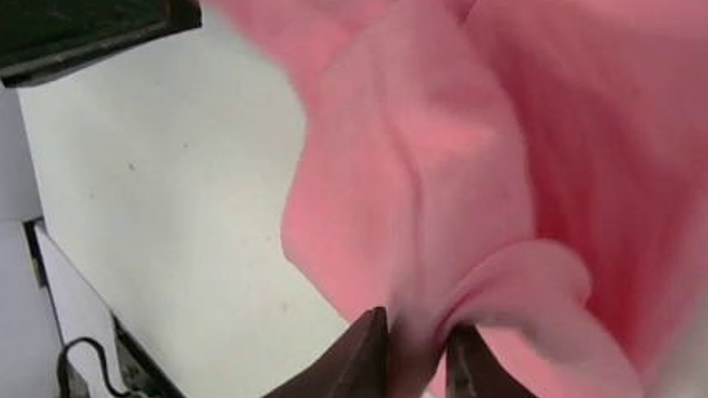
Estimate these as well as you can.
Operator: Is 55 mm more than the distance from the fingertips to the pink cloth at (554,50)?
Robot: no
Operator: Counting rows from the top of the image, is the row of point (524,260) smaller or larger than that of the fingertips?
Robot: smaller
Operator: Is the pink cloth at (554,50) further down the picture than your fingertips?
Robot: no
